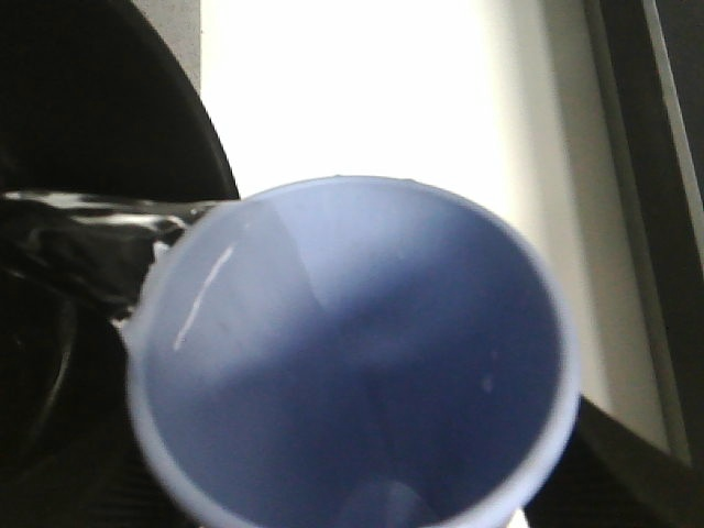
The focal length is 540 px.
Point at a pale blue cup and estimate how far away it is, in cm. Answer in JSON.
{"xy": [352, 363], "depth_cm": 15.3}
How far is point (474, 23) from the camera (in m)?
0.401
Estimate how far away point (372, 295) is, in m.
0.146
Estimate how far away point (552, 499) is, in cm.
6.8
